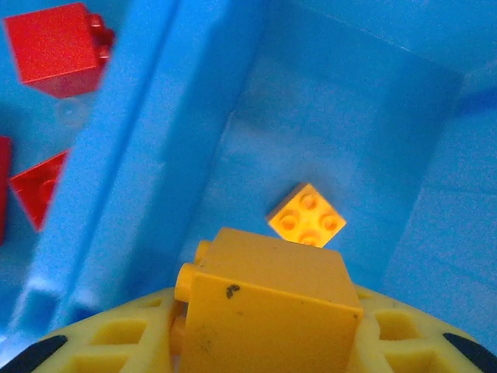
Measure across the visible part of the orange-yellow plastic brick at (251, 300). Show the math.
Real size ~ 4.1 cm
Edge pixels: (179, 300), (358, 300)
Apparent size = 358 - 179 = 179 px
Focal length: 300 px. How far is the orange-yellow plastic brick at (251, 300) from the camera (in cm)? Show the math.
Distance = focal length * real size / apparent size = 300 * 4.1 / 179 = 6.9 cm
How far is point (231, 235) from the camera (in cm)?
8.7
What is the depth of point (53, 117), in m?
0.176
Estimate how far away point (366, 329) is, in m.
0.065
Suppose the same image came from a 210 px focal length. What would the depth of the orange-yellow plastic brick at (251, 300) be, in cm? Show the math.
Distance = focal length * real size / apparent size = 210 * 4.1 / 179 = 4.8 cm
